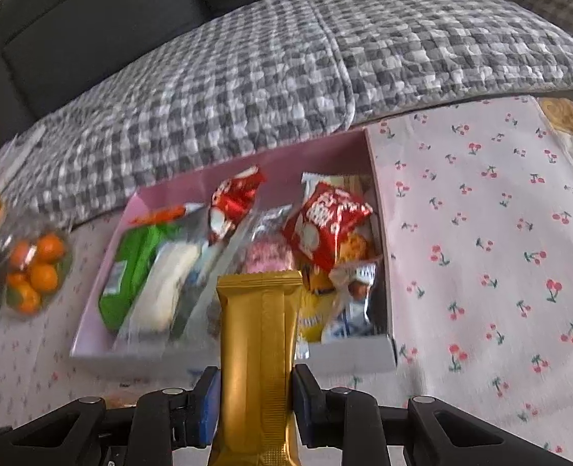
### Checking: how far is the glossy gold bar at (257,364) from my camera right now? Tell me briefly.
Close to 13.3 cm.

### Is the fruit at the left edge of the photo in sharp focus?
No, the orange fruit at the left edge looks blurry.

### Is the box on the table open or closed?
The box is open at the top.

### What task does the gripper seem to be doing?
handling a gold-wrapped bar near a box

